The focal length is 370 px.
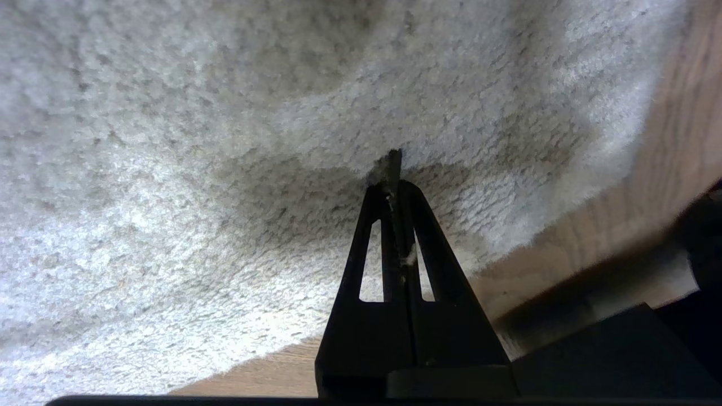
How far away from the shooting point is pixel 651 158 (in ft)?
0.56

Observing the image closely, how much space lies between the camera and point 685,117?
151 mm

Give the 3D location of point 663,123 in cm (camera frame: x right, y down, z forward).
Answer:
(12.5, -3.5, 14.9)

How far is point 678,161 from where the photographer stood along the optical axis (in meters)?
0.18

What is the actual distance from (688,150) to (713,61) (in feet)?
0.21

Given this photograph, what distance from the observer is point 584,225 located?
0.655 ft

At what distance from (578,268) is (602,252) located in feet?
0.06

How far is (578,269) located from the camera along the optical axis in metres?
0.25

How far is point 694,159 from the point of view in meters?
0.18

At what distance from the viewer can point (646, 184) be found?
18.8 cm

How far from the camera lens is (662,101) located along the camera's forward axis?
0.14 metres

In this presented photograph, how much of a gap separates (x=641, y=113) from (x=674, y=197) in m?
0.11

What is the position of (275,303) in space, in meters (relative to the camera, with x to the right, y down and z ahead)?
(-0.037, 0.041, 0.158)

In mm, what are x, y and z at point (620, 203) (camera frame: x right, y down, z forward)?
(139, -3, 194)

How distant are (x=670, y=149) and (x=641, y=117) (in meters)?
0.05

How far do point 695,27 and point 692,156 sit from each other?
99 millimetres

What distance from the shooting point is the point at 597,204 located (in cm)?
18.6
